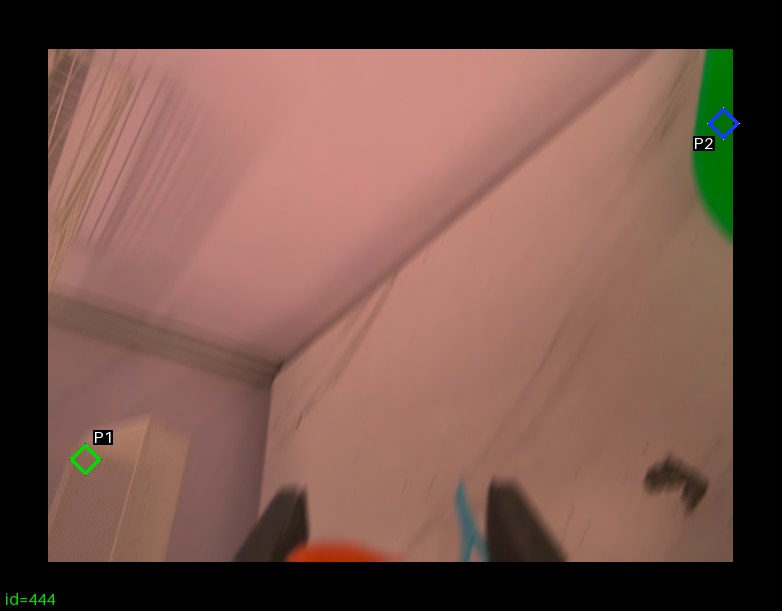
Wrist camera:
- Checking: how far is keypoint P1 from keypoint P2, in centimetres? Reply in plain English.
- That's roughly 66.3 centimetres.
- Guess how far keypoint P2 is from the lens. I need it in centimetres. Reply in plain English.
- Keypoint P2 sits about 20.2 centimetres away.
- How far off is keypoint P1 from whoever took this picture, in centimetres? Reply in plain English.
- About 56.9 centimetres.
